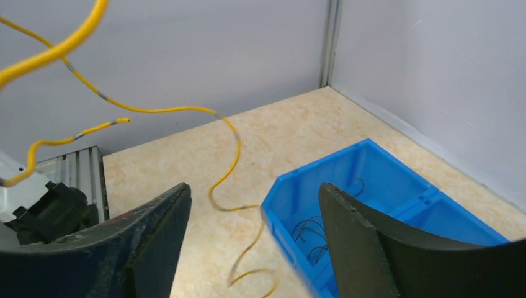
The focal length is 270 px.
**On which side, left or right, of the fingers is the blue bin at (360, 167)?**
right

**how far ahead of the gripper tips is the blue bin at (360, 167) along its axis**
23.8 centimeters

